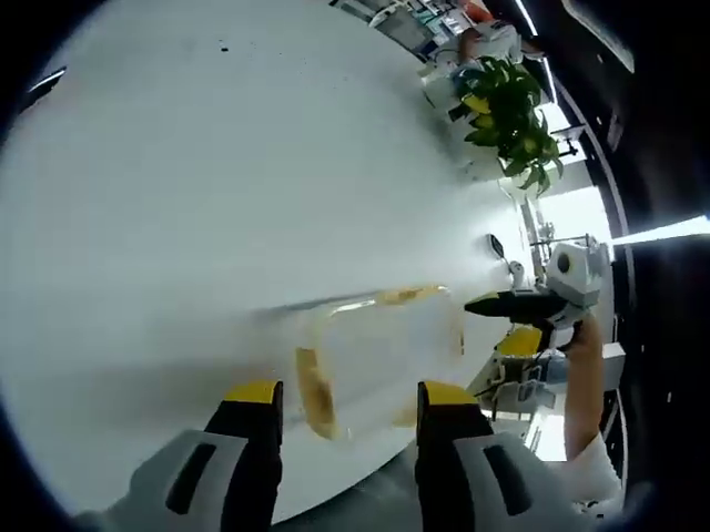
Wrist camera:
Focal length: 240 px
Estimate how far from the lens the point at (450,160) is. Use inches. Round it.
Depth: 19 inches.
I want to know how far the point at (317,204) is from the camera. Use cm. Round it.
The point at (317,204) sits about 23 centimetres away.
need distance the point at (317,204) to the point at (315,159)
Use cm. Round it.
Best guess: 6 centimetres.
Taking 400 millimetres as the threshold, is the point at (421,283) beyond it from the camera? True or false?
false
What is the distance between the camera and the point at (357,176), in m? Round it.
I'd say 0.27 metres.
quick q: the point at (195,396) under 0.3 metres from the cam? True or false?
true
